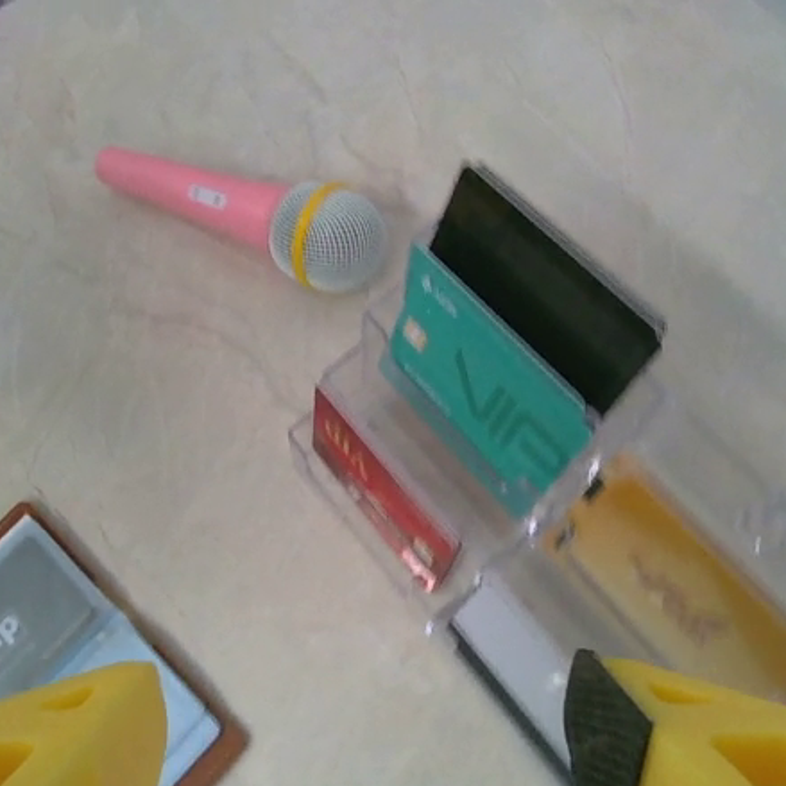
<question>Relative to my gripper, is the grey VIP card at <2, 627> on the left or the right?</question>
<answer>The answer is left.</answer>
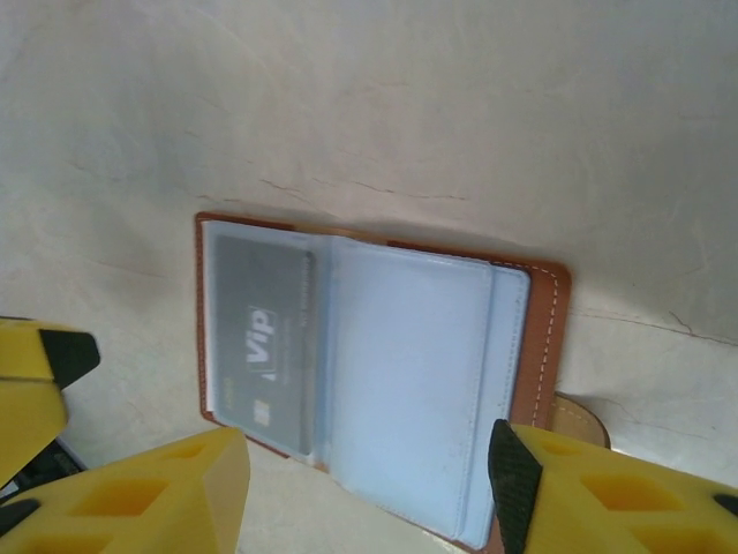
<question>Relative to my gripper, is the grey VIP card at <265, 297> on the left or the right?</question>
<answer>The answer is left.</answer>
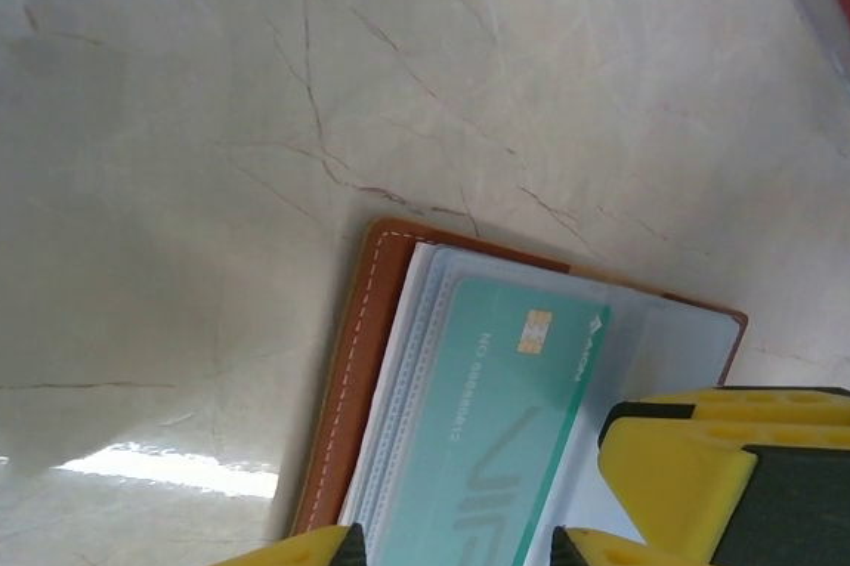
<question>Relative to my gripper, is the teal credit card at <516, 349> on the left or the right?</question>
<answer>The answer is right.</answer>
